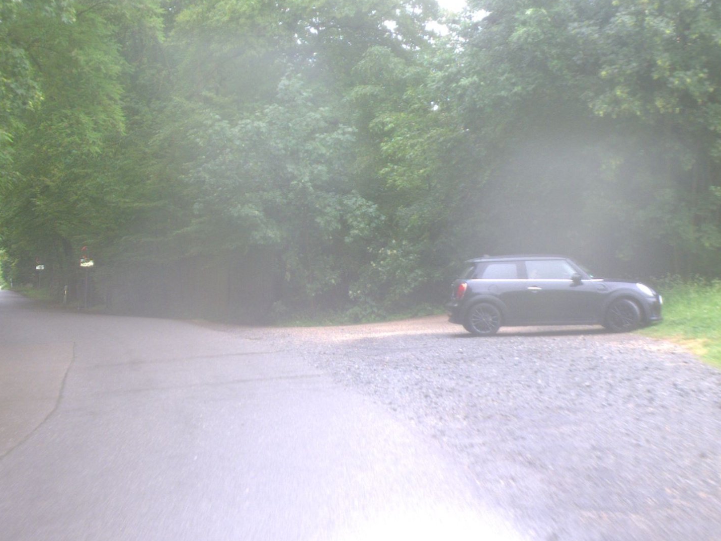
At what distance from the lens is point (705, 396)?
55.0 ft

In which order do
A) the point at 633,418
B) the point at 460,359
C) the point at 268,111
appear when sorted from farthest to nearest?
the point at 268,111
the point at 460,359
the point at 633,418

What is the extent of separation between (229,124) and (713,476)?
103ft

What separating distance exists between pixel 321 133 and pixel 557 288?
515 inches

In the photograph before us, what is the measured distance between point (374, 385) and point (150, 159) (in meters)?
35.4

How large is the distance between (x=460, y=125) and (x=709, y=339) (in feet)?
60.6

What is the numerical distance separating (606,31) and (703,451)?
23.5 meters

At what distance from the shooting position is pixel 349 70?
4685 centimetres

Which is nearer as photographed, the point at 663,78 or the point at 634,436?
the point at 634,436

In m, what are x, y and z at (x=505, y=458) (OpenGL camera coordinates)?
(1.07, -1.38, -12.77)

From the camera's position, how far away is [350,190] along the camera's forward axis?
146ft

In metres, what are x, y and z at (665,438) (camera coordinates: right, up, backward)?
(2.41, -1.31, -13.59)

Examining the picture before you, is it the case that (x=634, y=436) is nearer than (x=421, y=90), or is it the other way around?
(x=634, y=436)

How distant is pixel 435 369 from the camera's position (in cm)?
2303

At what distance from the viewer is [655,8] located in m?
34.4

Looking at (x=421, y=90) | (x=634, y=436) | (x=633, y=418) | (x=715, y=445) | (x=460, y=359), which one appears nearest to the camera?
(x=715, y=445)

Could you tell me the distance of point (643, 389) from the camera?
1777 centimetres

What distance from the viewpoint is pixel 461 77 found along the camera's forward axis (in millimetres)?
37823

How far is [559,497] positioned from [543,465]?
1486 mm

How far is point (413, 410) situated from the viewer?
16753mm

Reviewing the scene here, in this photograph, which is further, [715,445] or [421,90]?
[421,90]

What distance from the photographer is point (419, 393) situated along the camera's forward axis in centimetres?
1901

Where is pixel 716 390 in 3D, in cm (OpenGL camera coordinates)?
(357, -119, -1733)
